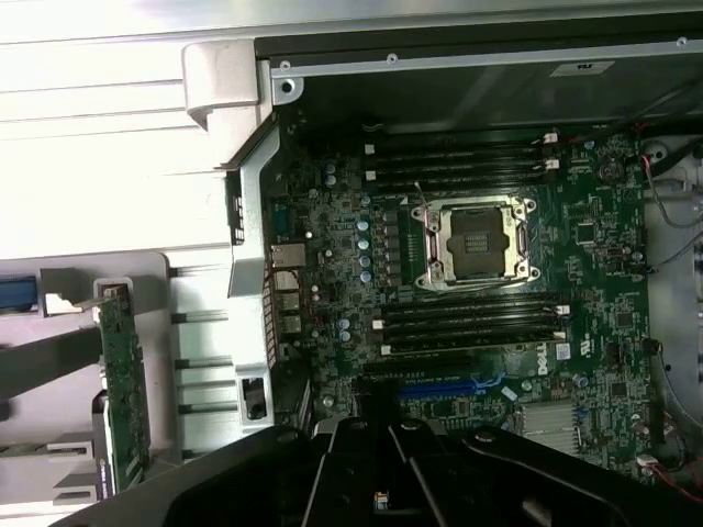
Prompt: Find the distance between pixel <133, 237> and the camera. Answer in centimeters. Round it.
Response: 37 cm

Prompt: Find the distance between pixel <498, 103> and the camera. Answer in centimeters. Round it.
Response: 29 cm

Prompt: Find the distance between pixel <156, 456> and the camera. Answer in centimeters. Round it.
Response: 36 cm

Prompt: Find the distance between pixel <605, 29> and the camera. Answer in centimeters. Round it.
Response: 20 cm

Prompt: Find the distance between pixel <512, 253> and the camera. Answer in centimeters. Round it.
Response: 35 cm

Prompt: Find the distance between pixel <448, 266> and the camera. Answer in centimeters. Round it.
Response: 35 cm

